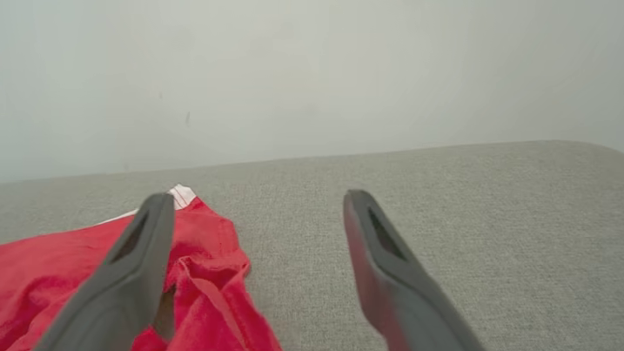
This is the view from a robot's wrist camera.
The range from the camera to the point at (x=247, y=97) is 61.3 cm.
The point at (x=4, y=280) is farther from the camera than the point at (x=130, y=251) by 16.0 cm.
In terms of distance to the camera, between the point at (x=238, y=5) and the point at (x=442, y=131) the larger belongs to the point at (x=442, y=131).
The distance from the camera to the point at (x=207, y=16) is 55.9 cm.
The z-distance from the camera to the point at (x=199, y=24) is 56.3 cm.
